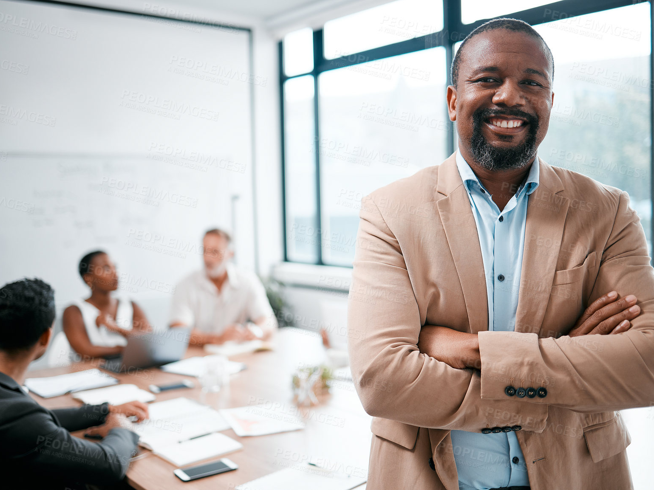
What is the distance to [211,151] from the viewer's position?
18.3 feet

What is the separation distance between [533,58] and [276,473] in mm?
1439

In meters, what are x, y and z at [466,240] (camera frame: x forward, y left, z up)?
(1.27, -0.33, 0.01)

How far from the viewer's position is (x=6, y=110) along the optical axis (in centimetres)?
443

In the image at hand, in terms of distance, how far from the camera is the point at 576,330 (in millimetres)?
1269

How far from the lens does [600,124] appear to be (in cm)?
369

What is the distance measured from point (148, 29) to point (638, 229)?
16.2 ft

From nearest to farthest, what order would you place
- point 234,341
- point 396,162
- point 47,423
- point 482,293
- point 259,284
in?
point 482,293 < point 47,423 < point 234,341 < point 259,284 < point 396,162

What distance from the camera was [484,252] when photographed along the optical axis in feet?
4.21

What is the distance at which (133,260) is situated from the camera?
16.6ft

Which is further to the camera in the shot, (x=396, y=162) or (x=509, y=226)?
(x=396, y=162)

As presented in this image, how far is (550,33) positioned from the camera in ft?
12.6

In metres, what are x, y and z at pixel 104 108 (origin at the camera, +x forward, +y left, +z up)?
(4.92, 1.99, 1.22)

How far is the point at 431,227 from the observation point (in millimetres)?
1294

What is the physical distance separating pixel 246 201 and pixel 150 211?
3.51ft

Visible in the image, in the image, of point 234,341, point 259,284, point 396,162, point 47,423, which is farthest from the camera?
point 396,162

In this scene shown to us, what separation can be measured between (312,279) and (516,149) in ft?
14.2

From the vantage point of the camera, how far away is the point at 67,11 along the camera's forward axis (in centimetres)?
470

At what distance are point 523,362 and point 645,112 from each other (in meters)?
3.06

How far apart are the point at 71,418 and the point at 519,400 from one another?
5.90 feet

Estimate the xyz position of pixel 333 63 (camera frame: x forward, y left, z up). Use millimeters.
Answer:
(5496, -69, 1825)

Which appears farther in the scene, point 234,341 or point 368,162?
point 368,162

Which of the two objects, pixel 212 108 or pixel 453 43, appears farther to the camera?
pixel 212 108
